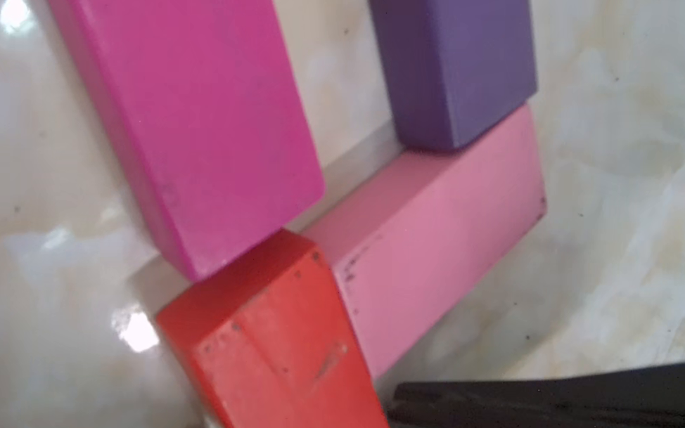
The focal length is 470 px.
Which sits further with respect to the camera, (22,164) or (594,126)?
(594,126)

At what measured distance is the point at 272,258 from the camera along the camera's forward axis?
81 millimetres

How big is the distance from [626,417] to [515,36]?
0.07 meters

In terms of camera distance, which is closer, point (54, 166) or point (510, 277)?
point (54, 166)

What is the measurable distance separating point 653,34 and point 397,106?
113 mm

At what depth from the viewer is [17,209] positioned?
0.202ft

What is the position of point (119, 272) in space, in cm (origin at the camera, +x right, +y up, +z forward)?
(-3.8, -1.0, 7.5)

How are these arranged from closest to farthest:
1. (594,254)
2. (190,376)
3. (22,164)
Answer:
(22,164), (190,376), (594,254)

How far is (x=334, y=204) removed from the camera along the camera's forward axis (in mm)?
105

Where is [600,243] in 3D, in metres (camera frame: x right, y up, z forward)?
(0.080, -0.009, 0.187)

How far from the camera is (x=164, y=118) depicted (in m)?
0.06

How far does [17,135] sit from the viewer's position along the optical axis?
2.35 inches

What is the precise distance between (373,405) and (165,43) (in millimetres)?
74

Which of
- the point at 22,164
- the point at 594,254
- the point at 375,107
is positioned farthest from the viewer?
the point at 594,254

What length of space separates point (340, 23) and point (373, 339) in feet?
0.19

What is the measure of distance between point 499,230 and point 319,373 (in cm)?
5.4

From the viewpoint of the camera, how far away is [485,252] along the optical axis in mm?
117

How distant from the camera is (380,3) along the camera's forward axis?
0.10 metres

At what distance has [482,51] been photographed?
103mm

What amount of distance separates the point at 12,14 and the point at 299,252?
2.21 inches

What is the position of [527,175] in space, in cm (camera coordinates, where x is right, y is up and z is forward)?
(3.8, 0.8, 12.1)

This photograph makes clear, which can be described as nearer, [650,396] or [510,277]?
[650,396]

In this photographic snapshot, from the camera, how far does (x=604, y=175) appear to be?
0.586ft
